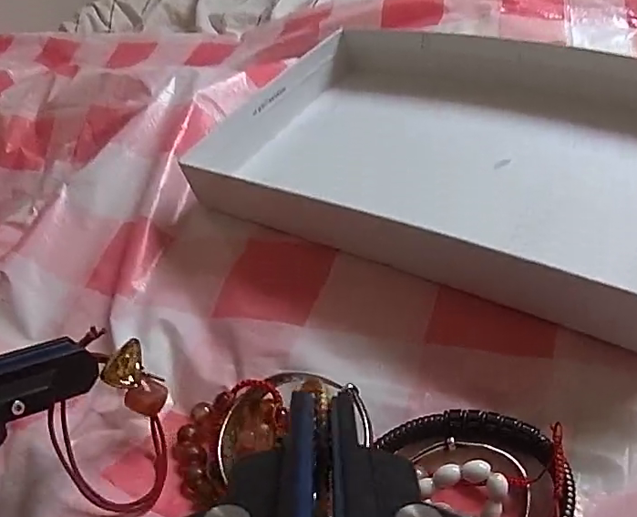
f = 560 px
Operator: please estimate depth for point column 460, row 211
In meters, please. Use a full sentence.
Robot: The z-distance from the camera to point column 460, row 211 is 0.29 m.
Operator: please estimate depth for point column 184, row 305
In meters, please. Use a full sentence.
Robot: The z-distance from the camera to point column 184, row 305 is 0.30 m.
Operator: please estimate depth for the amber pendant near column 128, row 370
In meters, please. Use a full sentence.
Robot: The z-distance from the camera to the amber pendant near column 128, row 370 is 0.25 m.
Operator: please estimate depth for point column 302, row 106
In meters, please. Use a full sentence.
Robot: The z-distance from the camera to point column 302, row 106 is 0.41 m.
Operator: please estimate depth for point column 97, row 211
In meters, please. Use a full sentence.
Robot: The z-distance from the camera to point column 97, row 211 is 0.37 m.
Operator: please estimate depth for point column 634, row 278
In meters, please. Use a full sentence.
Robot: The z-distance from the camera to point column 634, row 278 is 0.23 m.
